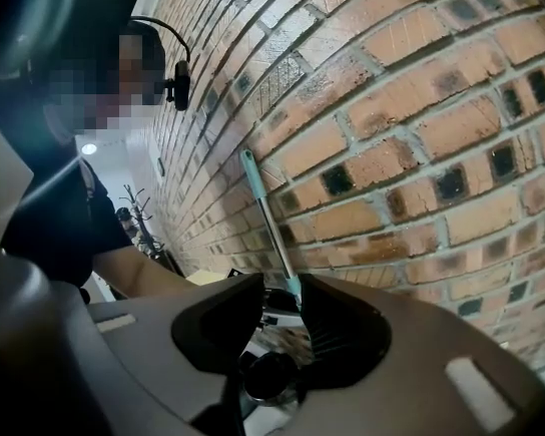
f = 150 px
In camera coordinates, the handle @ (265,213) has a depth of 30.8 cm.
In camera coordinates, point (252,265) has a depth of 47.3 cm.
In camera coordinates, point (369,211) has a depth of 19.1 cm.
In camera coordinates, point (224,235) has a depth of 51.4 cm.
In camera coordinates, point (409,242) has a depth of 16.9 cm.
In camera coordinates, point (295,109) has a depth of 19.0 cm.
